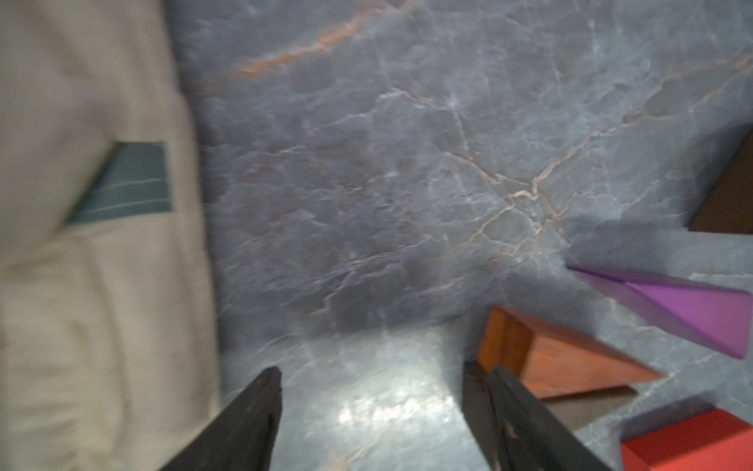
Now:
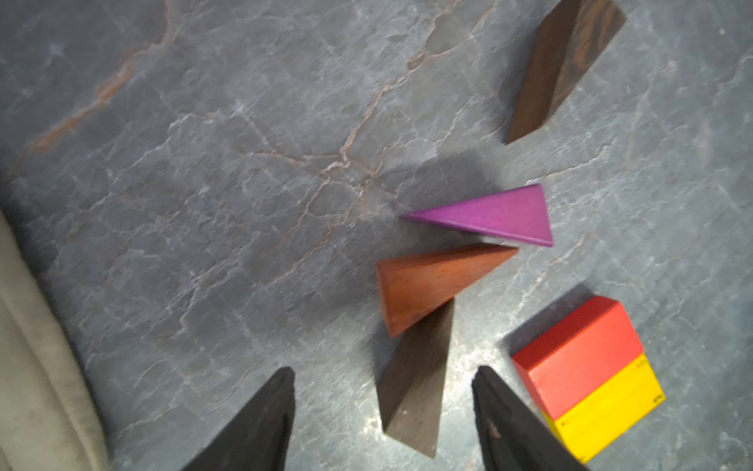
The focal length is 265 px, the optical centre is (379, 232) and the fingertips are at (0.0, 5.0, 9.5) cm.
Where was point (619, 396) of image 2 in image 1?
out of view
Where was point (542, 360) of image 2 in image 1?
[668, 462]
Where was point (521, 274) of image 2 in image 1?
[657, 364]
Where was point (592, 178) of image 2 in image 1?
out of view
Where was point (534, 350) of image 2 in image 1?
[652, 445]
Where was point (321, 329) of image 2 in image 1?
[456, 354]
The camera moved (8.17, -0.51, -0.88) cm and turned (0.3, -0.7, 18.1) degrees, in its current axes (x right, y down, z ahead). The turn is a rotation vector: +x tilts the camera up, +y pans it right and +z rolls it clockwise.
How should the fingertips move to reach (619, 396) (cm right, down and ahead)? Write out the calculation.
In image 1: out of view, so can't triangulate
Depth by eye ≈ 13.6 cm
Right of the camera ≈ 12.4 cm
Down from the camera ≈ 7.9 cm
From the fingertips = (right, down, depth) - fingertips = (12.4, 7.9, 13.6) - (0.0, 5.0, 9.5) = (12.4, 2.9, 4.1) cm
Between the fingers? no
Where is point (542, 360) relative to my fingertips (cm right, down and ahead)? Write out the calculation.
In image 1: (668, 462)
Lens distortion: small
With the camera's turn undone = (668, 462) rotated by (-0.3, 0.7, -18.1) degrees = (735, 364)
Shift in x = 735 - 542 = 193 px
Pixels from centre = 735 - 379 = 356 px
Depth = (focal length · move right - pixels from centre · move ahead) / shift = (265 · 8.17 - 356 · (-0.88)) / 193 = (2165.05 - (-313.28)) / 193 = 2478.33 / 193 = 12.8 cm
Right of the camera ≈ 7.9 cm
Down from the camera ≈ 5.8 cm
From the fingertips = (right, down, depth) - fingertips = (7.9, 5.8, 12.8) - (0.0, 5.0, 9.5) = (7.9, 0.8, 3.3) cm
Between the fingers? no
